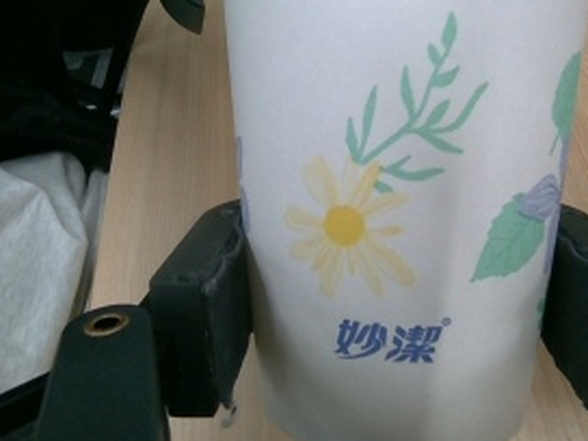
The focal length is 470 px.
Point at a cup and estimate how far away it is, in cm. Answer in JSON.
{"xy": [403, 184], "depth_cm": 6.2}
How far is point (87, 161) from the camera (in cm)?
33.7
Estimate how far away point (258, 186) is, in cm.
7.1
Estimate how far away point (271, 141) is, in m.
0.067
